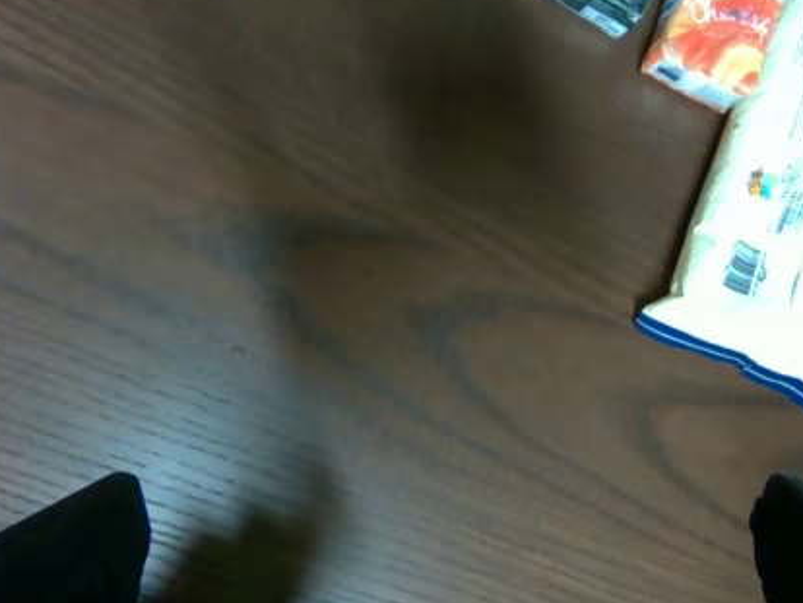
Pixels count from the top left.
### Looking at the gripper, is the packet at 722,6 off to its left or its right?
Right

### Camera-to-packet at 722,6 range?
0.304 m

